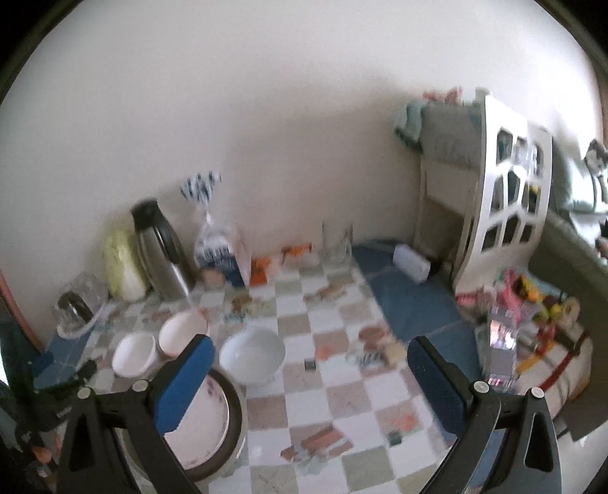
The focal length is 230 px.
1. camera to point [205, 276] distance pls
around 566 mm
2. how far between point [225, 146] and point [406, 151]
around 506 mm
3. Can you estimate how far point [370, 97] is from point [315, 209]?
around 361 mm
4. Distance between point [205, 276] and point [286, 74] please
around 562 mm
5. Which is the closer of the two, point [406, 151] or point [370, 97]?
point [370, 97]
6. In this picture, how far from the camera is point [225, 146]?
around 510 mm
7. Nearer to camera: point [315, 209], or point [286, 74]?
point [286, 74]
